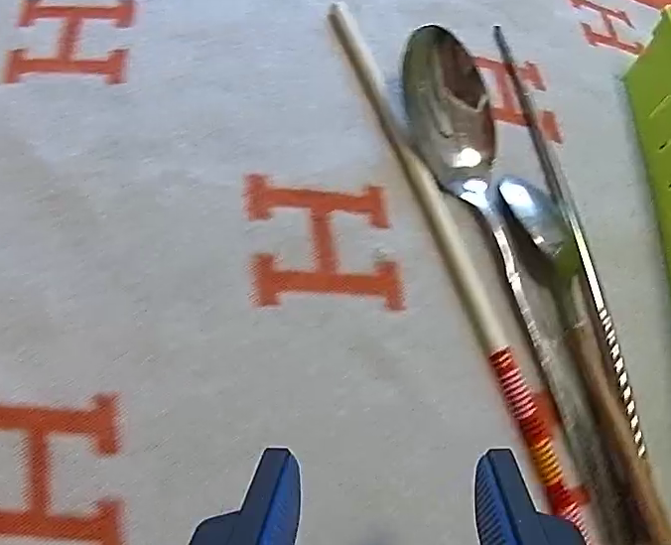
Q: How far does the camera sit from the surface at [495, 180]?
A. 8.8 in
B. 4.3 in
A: A
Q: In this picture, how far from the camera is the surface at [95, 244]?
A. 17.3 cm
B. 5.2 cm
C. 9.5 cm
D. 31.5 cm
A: A
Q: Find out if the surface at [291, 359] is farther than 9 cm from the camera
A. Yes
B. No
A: A
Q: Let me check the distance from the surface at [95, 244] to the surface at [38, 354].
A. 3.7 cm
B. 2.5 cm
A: A
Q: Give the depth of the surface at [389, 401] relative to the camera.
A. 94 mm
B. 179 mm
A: B
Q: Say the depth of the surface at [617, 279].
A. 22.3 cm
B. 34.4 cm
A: A
